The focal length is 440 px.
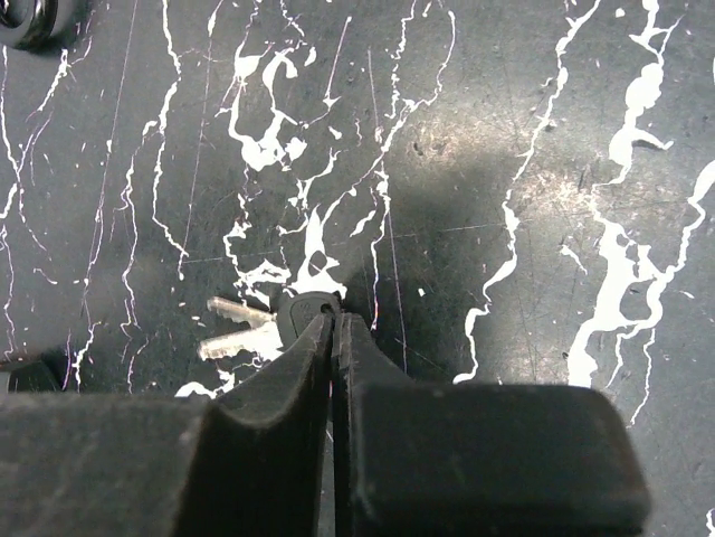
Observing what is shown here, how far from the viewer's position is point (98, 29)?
0.165m

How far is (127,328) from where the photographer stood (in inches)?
7.35

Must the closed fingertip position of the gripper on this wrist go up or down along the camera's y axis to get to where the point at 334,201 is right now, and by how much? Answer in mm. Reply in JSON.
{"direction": "up", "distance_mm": 42}

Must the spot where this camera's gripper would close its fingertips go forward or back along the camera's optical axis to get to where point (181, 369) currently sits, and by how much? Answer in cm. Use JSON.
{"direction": "forward", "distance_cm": 3.5}

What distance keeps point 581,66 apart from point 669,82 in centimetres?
2.5

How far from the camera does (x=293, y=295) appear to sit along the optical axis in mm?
165

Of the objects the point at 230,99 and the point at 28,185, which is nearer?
the point at 230,99

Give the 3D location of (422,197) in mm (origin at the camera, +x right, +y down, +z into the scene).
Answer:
(22, -25, 148)

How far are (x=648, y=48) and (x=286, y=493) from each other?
0.486 feet

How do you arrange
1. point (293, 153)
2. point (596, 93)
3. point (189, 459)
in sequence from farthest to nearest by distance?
point (293, 153)
point (596, 93)
point (189, 459)

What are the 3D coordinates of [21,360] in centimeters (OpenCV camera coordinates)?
(-15.2, 4.0, 19.6)

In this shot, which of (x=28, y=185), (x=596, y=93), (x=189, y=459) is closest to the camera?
(x=189, y=459)

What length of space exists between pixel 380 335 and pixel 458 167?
0.064 metres

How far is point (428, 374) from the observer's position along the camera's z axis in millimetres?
158

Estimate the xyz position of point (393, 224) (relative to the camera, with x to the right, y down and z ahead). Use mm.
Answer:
(12, -17, 152)

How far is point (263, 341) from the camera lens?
172mm

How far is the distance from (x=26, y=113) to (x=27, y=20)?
37mm

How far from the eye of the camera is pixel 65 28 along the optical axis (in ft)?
0.552

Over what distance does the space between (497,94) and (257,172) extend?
0.282ft

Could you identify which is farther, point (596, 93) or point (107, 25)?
point (107, 25)

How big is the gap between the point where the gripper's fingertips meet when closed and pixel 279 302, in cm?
2.9

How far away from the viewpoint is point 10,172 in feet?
0.614

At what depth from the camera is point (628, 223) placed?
0.441ft

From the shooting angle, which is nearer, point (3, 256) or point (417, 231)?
point (417, 231)

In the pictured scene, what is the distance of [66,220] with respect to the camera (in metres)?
0.185

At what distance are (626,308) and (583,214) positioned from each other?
3.3cm

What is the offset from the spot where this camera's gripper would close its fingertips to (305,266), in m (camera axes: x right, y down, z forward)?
(-0.011, -0.019, 0.013)
